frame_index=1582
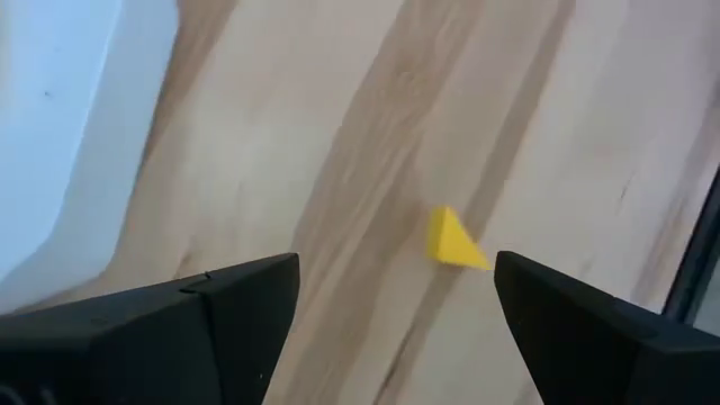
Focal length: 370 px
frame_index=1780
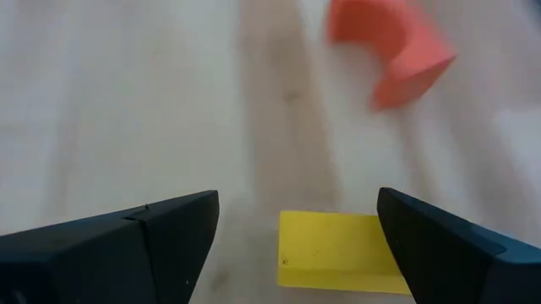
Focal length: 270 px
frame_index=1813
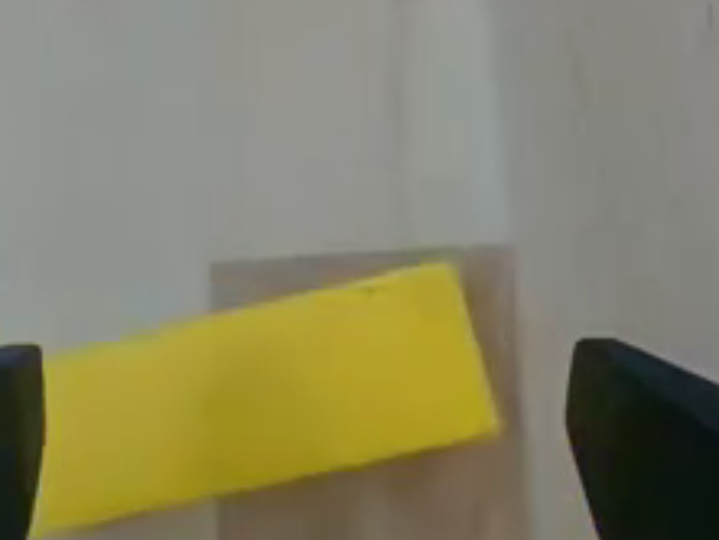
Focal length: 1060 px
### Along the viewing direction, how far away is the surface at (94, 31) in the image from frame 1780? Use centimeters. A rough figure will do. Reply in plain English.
Its depth is about 14 centimeters.

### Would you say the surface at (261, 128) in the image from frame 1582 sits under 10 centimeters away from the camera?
no

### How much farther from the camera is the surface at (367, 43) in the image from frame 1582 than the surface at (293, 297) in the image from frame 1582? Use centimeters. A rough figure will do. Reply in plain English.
Approximately 12 centimeters.

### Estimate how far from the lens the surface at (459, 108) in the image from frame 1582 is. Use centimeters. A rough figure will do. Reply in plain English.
The depth is 23 centimeters.

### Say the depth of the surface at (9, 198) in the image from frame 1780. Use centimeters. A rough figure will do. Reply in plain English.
About 11 centimeters from the camera.

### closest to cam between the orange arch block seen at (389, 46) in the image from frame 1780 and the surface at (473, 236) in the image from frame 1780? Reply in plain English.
Pretty sure it's the surface at (473, 236) in the image from frame 1780.

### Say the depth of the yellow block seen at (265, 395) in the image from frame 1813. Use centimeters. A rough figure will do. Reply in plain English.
Depth: 16 centimeters.

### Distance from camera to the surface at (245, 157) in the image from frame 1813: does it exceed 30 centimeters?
no

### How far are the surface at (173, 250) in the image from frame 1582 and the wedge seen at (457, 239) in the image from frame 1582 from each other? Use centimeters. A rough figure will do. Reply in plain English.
It's about 16 centimeters.

